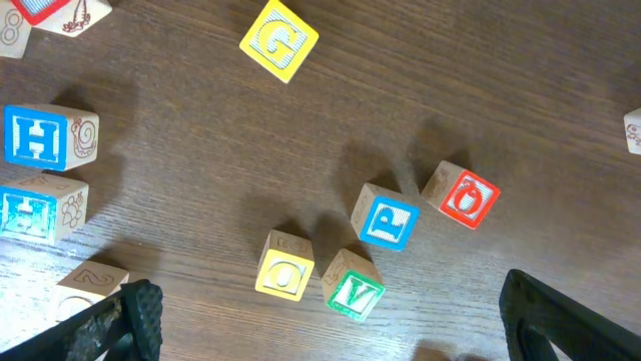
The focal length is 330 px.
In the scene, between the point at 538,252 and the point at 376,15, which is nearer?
the point at 376,15

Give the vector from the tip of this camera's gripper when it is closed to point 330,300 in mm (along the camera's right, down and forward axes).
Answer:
(7, 43, 116)

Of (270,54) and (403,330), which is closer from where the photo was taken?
(270,54)

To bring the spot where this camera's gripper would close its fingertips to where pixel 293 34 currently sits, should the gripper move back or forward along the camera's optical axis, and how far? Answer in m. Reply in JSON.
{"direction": "forward", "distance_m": 0.073}

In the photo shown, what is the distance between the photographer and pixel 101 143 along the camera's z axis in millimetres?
202

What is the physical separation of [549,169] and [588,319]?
21.0cm

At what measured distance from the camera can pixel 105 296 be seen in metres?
0.197

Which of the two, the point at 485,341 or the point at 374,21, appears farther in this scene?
the point at 485,341

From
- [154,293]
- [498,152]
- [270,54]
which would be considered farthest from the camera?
[498,152]

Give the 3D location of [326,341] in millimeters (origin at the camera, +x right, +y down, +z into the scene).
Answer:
(4, 126, 256)

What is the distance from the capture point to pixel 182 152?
0.208 m

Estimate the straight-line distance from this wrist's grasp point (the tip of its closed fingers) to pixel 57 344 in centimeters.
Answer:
6.0

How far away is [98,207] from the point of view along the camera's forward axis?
0.212 metres

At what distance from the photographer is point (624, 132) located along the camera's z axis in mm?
233

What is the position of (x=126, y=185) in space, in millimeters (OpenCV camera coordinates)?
(-126, 2, 210)

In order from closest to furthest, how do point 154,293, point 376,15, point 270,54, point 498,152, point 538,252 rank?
point 154,293, point 270,54, point 376,15, point 498,152, point 538,252

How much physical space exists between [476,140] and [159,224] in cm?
22.4

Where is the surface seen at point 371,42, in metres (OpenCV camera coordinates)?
(0.031, -0.086, 0.202)

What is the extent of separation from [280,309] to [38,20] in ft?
0.728

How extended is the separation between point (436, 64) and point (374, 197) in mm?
95

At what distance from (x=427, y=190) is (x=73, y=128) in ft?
0.710

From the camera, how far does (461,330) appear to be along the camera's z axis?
0.265 m

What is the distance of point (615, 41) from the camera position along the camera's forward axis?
0.707 ft

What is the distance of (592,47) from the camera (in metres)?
0.215

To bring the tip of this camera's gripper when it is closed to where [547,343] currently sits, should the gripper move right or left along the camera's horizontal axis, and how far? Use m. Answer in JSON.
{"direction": "right", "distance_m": 0.051}

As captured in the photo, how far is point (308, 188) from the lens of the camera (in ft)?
0.728
